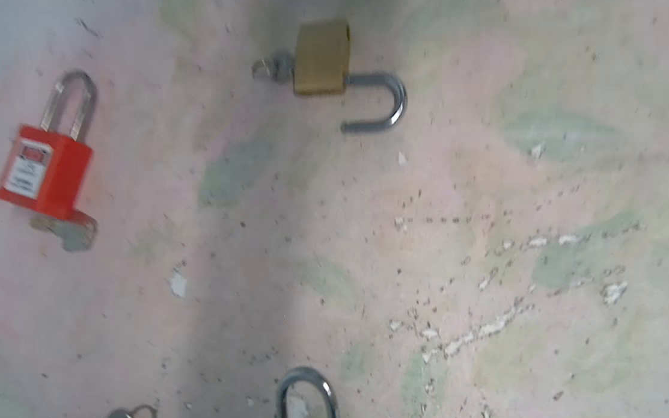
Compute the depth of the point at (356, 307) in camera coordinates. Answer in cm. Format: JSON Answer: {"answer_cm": 19.1}
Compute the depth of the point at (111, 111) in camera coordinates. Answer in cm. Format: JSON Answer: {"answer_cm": 28.1}
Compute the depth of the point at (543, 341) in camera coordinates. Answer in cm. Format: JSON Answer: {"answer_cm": 15.9}
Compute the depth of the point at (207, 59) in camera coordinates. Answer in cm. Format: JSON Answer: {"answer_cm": 26.5}
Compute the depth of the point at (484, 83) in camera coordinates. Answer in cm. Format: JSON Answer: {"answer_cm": 20.0}
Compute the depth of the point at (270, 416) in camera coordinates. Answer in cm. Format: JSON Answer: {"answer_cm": 19.1}
